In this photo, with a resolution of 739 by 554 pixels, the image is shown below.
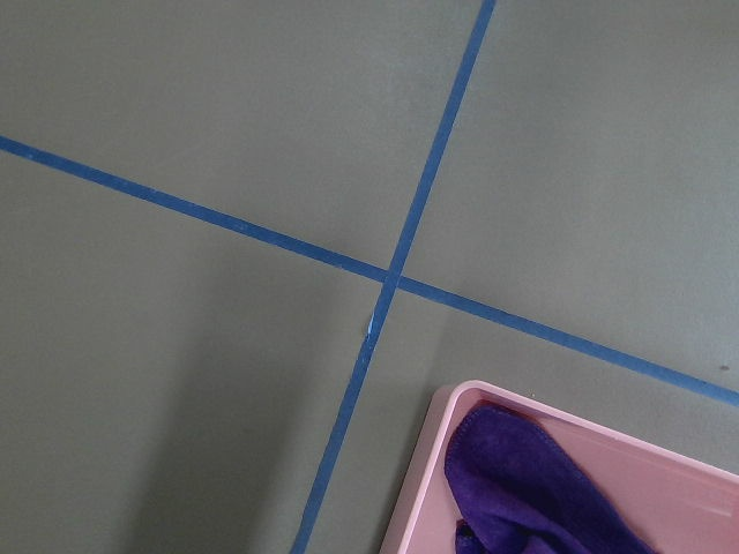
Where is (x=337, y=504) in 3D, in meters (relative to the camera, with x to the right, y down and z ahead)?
(-0.024, 0.165, 0.384)

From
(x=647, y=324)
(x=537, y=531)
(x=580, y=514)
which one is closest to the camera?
(x=537, y=531)

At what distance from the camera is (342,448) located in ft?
1.274

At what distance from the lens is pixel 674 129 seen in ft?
1.401

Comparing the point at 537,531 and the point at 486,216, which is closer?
the point at 537,531

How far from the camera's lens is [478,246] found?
409 mm

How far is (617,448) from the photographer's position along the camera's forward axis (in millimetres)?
392

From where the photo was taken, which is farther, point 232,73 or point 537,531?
point 232,73

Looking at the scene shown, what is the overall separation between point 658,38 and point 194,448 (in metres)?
0.485

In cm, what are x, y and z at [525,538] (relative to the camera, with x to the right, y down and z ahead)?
(10.3, 17.6, 35.6)

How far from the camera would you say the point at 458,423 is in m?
0.389

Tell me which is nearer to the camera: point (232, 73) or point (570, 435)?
point (570, 435)

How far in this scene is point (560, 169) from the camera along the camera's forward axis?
419 millimetres

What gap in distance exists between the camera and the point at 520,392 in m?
0.398

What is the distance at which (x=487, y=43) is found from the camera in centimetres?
42.9

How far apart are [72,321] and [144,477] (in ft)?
0.410

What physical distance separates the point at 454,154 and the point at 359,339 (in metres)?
0.162

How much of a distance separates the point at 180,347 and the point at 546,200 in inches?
11.77

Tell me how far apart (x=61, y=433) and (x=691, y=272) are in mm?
485

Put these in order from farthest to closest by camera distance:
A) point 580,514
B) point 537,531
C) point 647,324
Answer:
point 647,324, point 580,514, point 537,531

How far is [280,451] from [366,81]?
0.290m

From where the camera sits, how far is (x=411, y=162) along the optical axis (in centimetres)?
41.5

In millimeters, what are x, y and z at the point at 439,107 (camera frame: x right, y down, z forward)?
(54, -132, 421)
